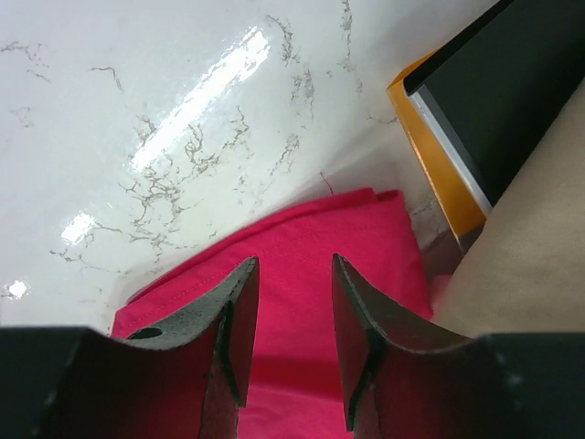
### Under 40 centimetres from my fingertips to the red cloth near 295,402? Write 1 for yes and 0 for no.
1

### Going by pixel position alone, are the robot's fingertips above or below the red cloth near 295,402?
above

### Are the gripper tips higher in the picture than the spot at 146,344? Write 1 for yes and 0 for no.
1

